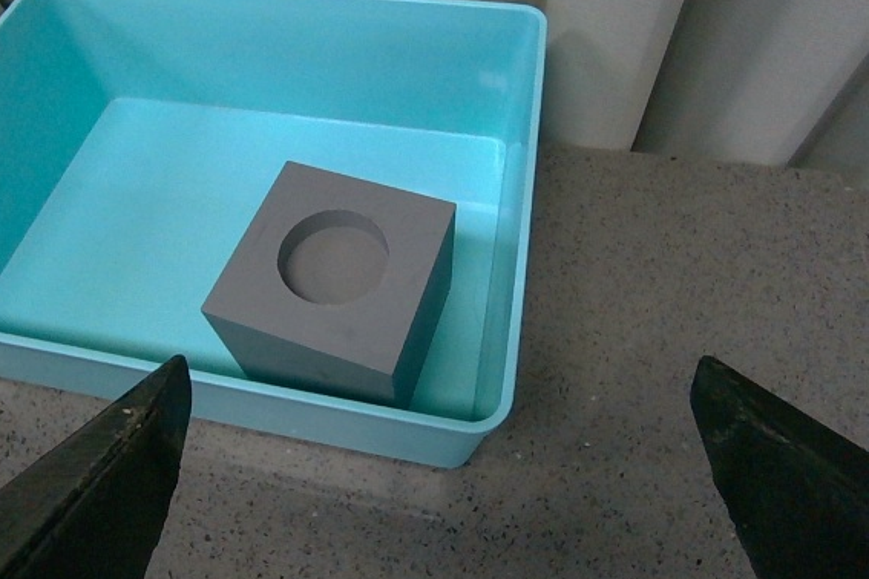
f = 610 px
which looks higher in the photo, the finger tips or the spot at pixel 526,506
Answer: In the photo, the finger tips appear higher than the spot at pixel 526,506.
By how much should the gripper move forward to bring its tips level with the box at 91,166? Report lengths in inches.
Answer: Around 12.5 inches to go.
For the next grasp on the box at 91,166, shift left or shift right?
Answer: I'd say left.
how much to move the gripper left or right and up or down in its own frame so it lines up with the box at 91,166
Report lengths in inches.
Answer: It's 8.3 inches left and 4.0 inches down in the gripper's frame.
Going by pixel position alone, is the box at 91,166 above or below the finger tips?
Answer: The box at 91,166 appears above the finger tips in the frame.
